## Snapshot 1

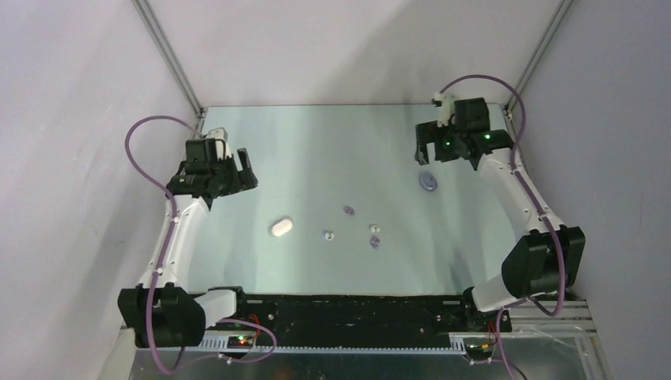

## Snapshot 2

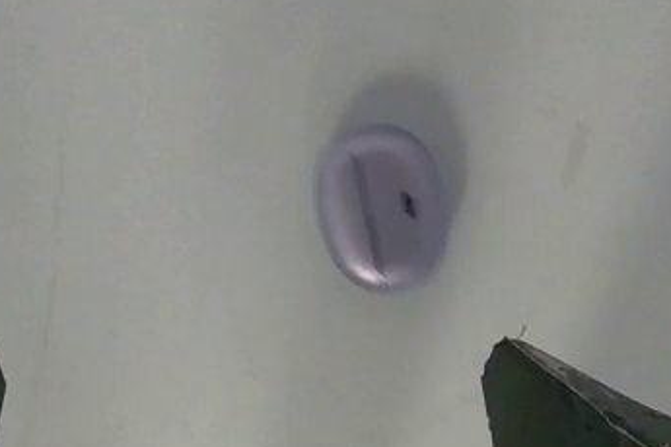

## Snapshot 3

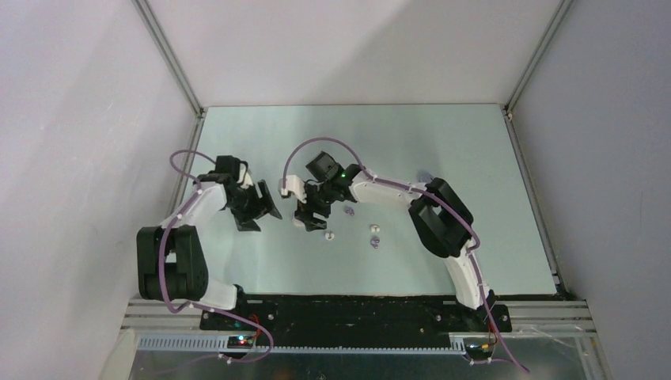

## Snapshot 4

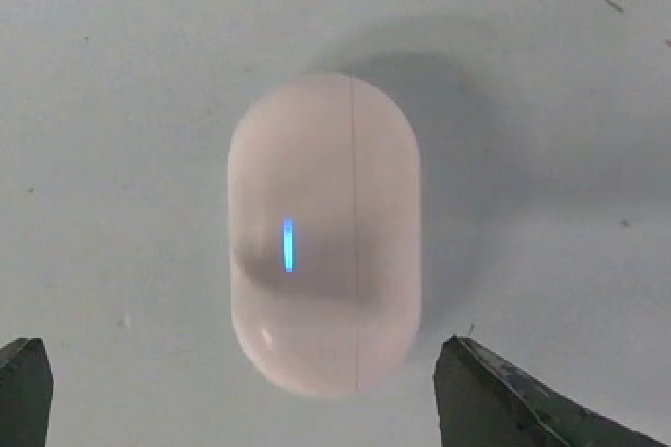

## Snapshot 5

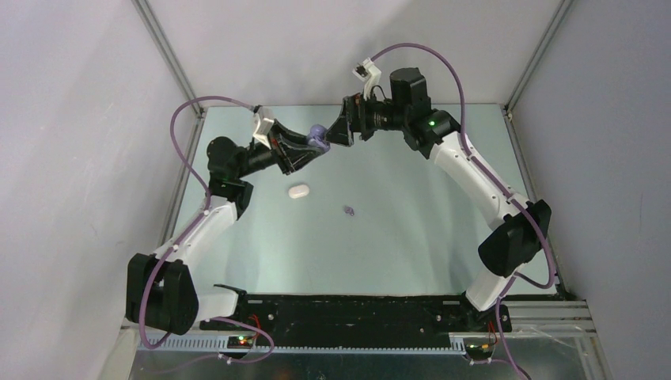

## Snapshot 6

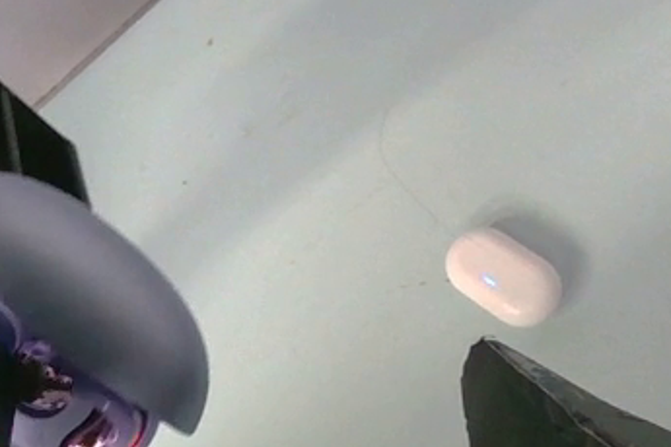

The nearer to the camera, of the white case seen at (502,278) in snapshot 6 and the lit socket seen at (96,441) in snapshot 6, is the lit socket.
